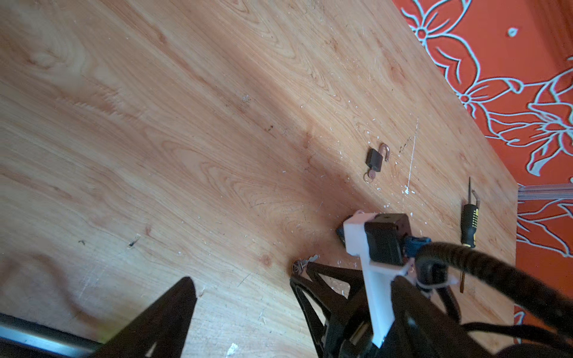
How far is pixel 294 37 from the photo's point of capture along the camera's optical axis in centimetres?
31.9

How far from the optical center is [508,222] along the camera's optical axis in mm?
632

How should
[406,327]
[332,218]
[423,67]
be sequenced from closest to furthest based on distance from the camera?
[406,327] < [332,218] < [423,67]

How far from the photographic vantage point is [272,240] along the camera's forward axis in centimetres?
26.0

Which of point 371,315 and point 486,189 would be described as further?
point 486,189

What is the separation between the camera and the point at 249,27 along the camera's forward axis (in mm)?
284

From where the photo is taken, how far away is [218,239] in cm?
22.9

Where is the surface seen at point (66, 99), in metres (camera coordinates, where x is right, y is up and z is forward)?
(-0.206, 0.062, 0.184)

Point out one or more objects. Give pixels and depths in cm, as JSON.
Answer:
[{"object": "key", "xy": [297, 267], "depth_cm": 26.9}]

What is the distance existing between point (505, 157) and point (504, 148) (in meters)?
0.043

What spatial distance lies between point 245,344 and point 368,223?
19.6 cm

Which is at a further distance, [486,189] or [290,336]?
[486,189]

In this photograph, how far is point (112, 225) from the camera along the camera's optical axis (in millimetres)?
188

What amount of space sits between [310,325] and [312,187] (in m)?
0.157

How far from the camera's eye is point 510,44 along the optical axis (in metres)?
0.461

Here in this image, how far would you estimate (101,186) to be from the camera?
188 mm

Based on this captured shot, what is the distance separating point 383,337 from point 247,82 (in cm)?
29.3

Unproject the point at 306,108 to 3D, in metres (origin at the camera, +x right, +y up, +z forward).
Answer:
(0.023, 0.093, 0.313)
